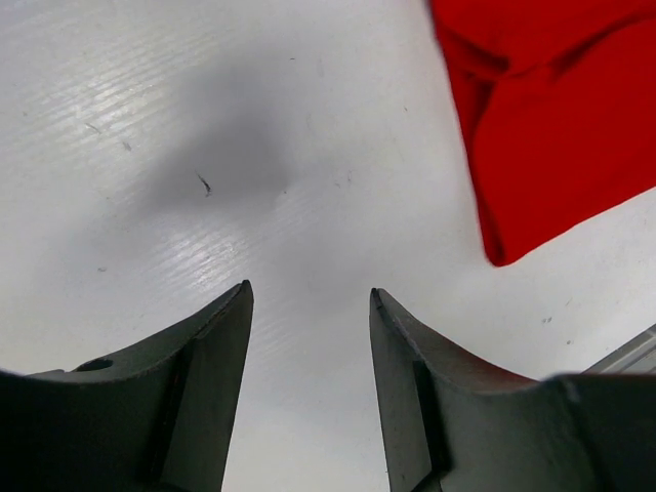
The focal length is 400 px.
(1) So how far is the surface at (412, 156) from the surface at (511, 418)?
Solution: 210mm
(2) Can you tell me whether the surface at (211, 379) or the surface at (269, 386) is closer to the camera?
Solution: the surface at (211, 379)
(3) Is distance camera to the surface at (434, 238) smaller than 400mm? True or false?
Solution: true
